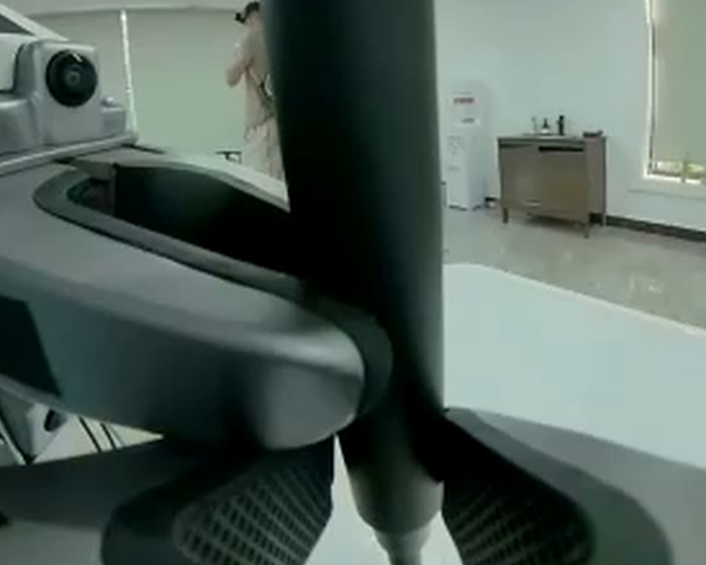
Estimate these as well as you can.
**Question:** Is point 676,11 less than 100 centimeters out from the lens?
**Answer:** no

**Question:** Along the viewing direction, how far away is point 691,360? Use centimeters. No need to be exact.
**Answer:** 58 centimeters from the camera.

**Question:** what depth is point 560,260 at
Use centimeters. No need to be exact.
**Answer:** About 244 centimeters from the camera.

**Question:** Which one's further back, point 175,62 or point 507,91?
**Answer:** point 175,62

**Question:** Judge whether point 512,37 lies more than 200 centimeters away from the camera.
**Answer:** yes

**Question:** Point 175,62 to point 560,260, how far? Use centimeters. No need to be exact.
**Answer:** 465 centimeters or so.

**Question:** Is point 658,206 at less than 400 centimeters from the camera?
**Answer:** yes

